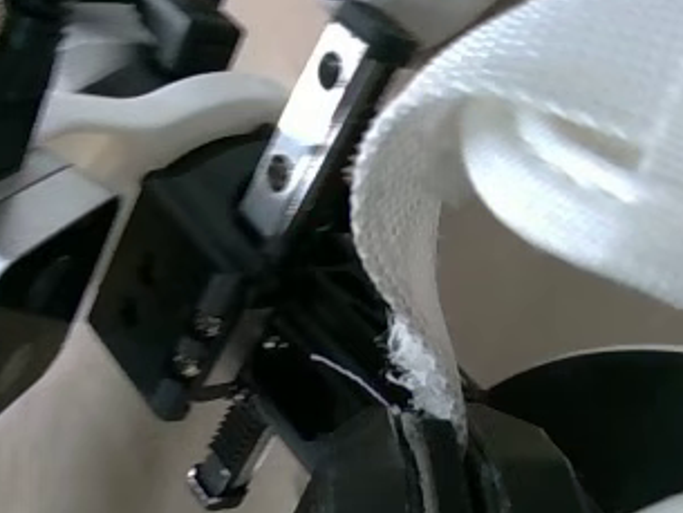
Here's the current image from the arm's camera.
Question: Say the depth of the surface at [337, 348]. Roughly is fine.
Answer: About 0.15 meters

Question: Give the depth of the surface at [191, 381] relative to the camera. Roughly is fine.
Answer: About 0.16 meters

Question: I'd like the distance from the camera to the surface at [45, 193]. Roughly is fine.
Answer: About 0.13 meters

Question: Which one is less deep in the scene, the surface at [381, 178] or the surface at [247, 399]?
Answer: The surface at [381, 178]

